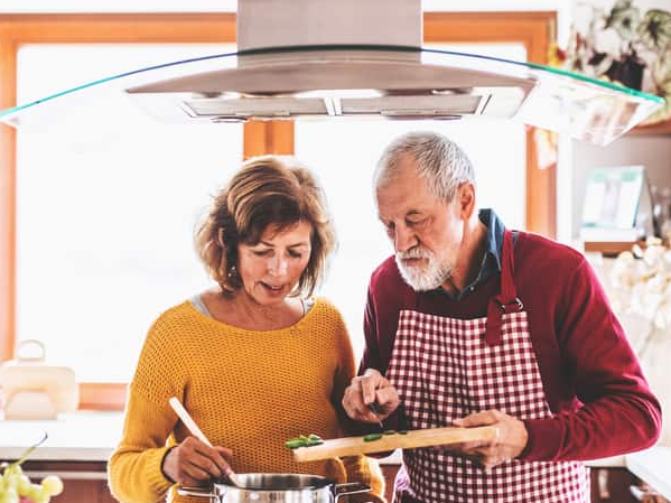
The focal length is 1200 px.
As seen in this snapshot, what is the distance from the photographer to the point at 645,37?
153 inches

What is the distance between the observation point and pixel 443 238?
240 centimetres

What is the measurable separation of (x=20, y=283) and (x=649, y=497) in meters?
2.34

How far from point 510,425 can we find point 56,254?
8.74 feet

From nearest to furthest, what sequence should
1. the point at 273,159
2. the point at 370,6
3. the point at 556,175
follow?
the point at 370,6
the point at 273,159
the point at 556,175

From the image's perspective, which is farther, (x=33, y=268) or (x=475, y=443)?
(x=33, y=268)

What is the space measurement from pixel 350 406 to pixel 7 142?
250 cm

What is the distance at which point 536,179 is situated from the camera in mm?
4382

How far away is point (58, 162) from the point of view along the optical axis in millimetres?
4418

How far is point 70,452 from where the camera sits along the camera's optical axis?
3.58 metres

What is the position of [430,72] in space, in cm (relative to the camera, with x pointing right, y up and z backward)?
(15, 29, -194)

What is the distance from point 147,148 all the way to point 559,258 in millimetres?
2278

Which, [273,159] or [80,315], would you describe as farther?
[80,315]

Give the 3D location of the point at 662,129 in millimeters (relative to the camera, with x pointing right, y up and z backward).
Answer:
(1034, 387, -3851)

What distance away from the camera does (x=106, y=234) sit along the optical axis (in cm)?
442

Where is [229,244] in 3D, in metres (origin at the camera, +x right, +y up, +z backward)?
(-0.22, 0.01, -2.47)

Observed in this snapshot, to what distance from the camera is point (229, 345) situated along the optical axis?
2.41 meters

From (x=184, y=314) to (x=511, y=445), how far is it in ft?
2.36

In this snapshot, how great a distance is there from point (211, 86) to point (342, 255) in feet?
8.00

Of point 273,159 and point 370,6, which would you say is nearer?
point 370,6

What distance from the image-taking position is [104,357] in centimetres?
441

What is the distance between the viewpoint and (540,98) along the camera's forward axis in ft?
6.76

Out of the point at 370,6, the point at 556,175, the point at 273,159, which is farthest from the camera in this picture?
the point at 556,175
